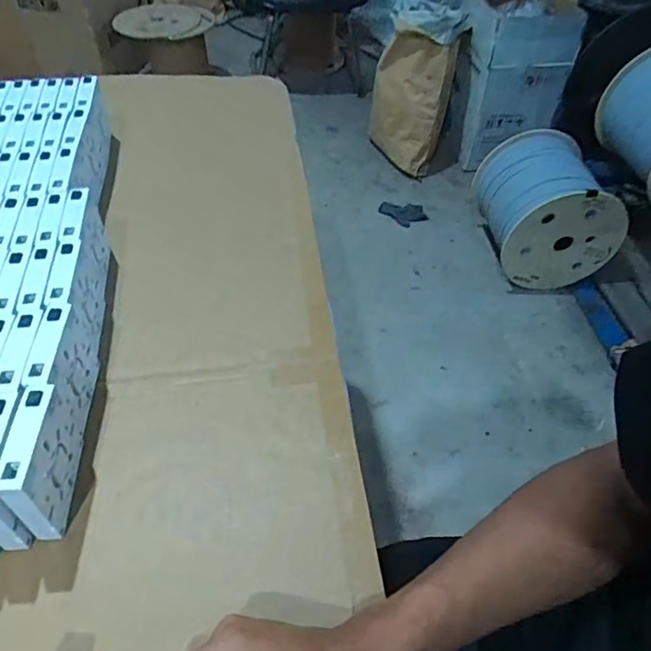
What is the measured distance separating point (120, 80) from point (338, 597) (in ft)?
2.837

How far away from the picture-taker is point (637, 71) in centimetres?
149.1

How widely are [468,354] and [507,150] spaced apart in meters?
0.660

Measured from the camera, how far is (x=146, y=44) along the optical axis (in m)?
2.068

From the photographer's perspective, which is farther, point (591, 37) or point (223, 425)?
point (591, 37)

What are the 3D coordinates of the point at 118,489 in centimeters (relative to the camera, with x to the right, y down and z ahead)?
(-17.4, 13.8, 46.5)

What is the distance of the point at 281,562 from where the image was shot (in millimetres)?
420

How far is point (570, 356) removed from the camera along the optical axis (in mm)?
1484

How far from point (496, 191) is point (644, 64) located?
49.2 cm

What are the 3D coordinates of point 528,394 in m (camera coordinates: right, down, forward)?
(0.515, 0.174, 1.395)

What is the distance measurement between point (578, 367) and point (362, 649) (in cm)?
131.7

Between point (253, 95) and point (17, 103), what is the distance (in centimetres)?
35.4

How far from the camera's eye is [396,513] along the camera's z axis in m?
1.177

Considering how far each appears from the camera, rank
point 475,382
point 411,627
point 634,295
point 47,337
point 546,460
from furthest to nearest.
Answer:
point 634,295, point 475,382, point 546,460, point 47,337, point 411,627

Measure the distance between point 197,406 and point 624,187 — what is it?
187.8 cm

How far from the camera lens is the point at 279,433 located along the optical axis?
49.9 centimetres

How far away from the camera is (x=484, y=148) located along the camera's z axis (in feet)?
6.583

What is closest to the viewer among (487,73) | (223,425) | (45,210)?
(223,425)

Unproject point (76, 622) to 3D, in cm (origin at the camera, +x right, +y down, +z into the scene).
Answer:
(-17.5, 20.9, 38.7)

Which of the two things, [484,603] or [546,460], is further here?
[546,460]

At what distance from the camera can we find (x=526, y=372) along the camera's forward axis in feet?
4.742

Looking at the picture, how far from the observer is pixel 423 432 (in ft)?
4.303
